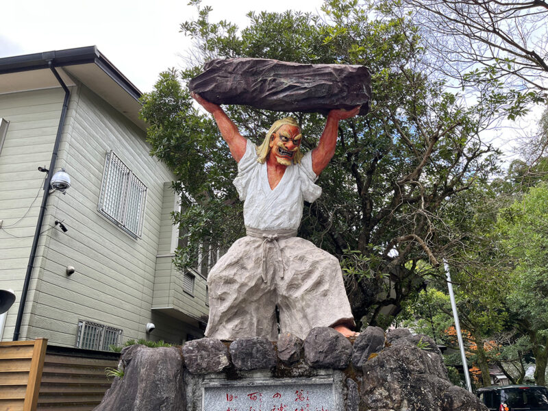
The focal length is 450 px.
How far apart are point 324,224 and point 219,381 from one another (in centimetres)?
402

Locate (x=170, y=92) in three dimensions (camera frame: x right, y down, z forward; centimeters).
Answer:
(-167, -181, 723)

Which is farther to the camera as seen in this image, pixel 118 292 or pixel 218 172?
pixel 118 292

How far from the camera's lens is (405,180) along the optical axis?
6062mm

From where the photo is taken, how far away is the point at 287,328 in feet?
13.7

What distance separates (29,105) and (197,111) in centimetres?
366

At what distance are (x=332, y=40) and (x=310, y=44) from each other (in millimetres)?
416

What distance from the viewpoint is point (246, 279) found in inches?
161

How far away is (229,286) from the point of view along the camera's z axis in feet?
13.4

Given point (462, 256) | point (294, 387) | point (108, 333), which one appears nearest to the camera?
point (294, 387)

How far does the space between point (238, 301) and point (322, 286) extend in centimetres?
77

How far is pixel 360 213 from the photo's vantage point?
7578mm

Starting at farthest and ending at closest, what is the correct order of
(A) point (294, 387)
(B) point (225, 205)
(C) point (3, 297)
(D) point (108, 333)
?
(D) point (108, 333) → (B) point (225, 205) → (C) point (3, 297) → (A) point (294, 387)

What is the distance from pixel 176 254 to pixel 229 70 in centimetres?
394

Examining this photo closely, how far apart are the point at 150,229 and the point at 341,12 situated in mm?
6948

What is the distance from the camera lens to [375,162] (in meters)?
6.82

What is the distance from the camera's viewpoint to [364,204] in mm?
7035

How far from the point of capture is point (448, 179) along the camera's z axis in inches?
280

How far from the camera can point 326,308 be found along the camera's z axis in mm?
3916

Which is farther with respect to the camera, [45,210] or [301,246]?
[45,210]

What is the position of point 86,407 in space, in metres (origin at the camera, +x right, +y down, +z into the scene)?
(-2.56, 2.77, 6.14)

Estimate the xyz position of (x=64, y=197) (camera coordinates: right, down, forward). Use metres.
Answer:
(-3.66, -0.14, 7.82)

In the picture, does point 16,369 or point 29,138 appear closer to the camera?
point 16,369
